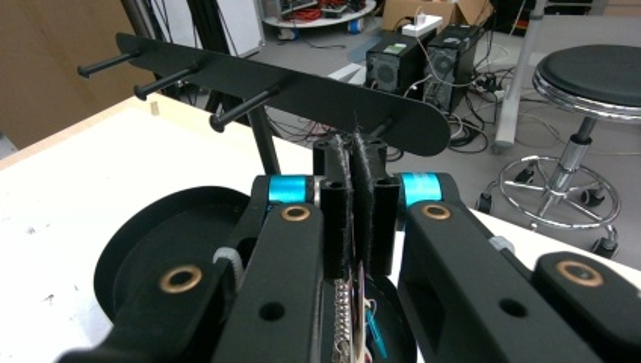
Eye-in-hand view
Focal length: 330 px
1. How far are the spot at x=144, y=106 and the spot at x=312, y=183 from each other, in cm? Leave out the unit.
61.8
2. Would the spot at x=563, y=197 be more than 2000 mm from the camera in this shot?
No
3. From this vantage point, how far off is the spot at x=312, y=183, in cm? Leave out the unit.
9.4
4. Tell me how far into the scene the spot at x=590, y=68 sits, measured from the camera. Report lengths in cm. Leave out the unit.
75.8
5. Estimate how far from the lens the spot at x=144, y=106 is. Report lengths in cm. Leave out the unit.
60.3
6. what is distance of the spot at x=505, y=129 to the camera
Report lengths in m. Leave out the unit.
1.387
